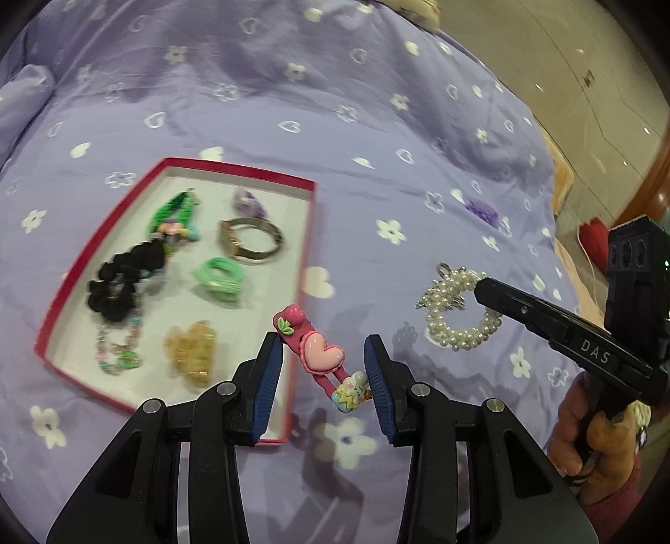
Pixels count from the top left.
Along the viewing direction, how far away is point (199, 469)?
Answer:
~43 mm
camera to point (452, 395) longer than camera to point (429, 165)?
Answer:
No
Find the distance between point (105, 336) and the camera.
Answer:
~150 mm
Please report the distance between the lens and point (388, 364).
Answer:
~94 mm
